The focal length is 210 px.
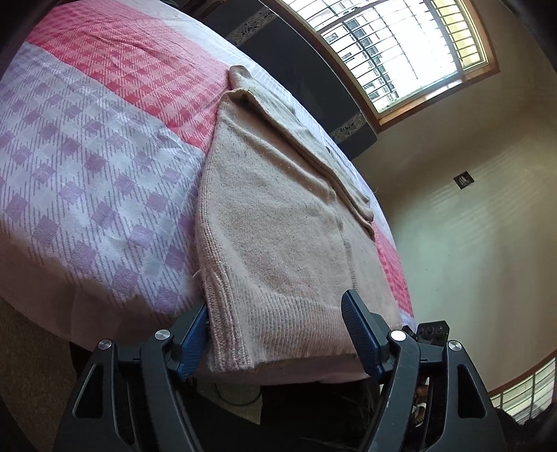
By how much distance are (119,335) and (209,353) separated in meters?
0.049

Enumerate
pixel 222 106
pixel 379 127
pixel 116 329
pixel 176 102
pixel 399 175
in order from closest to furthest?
pixel 116 329 < pixel 176 102 < pixel 222 106 < pixel 379 127 < pixel 399 175

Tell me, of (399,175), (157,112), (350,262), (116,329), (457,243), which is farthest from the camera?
(399,175)

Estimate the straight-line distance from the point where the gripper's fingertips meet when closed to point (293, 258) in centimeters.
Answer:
6.3

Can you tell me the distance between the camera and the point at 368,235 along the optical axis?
474 millimetres

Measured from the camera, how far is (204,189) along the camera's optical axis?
0.133 m

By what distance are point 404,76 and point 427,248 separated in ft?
5.266

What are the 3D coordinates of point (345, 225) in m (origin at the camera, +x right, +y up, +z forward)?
(0.110, 0.016, 0.343)

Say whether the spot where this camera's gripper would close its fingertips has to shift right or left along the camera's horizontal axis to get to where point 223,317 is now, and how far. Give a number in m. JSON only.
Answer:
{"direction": "left", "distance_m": 0.027}

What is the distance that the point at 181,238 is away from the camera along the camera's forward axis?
0.116 meters

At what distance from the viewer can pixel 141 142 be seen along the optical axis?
116mm

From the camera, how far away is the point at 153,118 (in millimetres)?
130

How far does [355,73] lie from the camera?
1.372m

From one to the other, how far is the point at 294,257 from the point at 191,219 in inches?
3.87

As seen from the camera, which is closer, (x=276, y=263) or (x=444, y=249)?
(x=276, y=263)

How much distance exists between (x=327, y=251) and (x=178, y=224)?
0.594 ft

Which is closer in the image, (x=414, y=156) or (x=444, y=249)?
(x=444, y=249)

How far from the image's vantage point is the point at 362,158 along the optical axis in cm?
180.7

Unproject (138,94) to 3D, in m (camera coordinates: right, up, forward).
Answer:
(-0.124, 0.124, 0.126)

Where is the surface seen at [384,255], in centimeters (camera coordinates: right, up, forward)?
(34.2, -6.6, 63.4)

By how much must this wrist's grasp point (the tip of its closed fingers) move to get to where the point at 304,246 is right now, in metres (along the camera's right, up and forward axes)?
(0.025, 0.024, 0.082)

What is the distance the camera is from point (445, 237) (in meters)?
1.431

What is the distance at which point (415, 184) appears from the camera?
180.3 cm

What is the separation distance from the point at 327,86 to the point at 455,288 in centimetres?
177.9

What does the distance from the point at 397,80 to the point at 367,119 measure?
1.923 ft

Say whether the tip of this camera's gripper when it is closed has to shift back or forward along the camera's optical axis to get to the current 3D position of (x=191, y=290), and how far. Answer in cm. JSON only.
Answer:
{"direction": "back", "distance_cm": 2.3}
